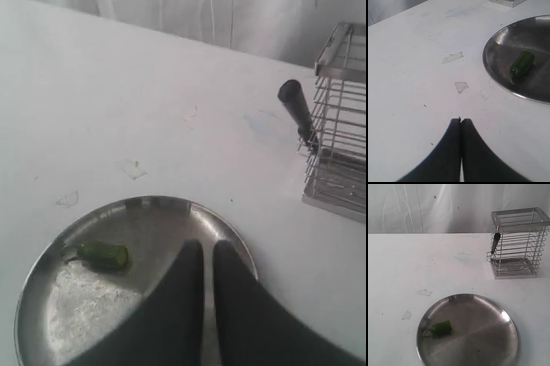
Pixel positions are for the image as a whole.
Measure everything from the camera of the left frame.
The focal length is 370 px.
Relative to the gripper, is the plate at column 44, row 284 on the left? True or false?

true

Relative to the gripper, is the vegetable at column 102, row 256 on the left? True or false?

true

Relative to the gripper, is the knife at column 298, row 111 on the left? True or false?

false

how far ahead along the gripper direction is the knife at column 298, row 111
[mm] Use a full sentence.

Measured along the approach axis, the fingertips are short of the knife at column 298, row 111 by 278 millimeters.

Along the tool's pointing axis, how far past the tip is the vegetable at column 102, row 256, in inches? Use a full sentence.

The gripper's remaining advance to be level with the vegetable at column 102, row 256 is 11.2 inches.

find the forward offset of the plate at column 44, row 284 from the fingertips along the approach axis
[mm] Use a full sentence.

Only counting the approach direction, the plate at column 44, row 284 is forward of the fingertip plane by 259 millimeters.

